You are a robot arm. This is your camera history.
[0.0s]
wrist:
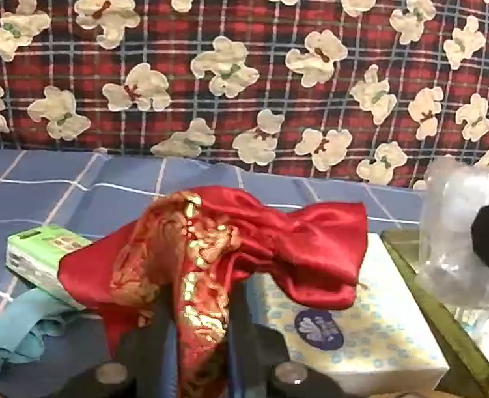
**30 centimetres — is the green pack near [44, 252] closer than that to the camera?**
Yes

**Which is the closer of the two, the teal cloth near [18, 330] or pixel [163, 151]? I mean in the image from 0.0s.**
The teal cloth near [18, 330]

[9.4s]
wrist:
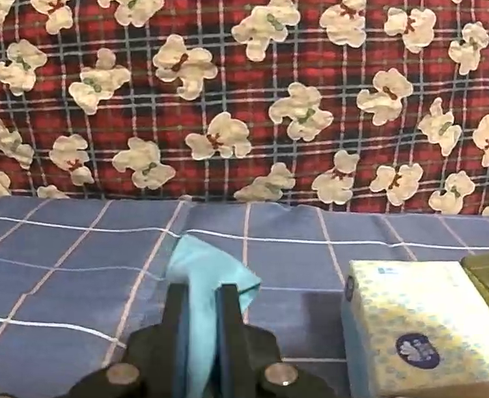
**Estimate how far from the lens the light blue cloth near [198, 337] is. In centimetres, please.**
10.7 centimetres

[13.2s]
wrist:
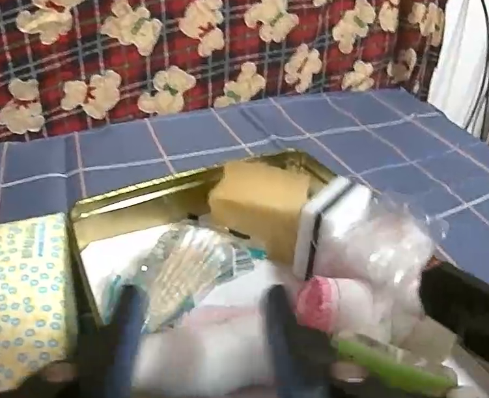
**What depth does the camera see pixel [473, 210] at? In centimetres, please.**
37.3 centimetres

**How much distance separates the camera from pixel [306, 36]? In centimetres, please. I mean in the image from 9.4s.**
42.8 centimetres

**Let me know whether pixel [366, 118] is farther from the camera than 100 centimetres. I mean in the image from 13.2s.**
No

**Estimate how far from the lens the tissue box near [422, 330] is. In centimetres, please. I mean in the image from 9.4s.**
19.6 centimetres

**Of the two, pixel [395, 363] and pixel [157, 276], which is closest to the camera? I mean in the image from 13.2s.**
Pixel [395, 363]

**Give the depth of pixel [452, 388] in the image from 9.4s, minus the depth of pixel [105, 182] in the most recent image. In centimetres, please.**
-21.1 centimetres

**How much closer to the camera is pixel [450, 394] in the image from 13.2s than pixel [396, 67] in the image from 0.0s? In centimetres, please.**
41.2 centimetres

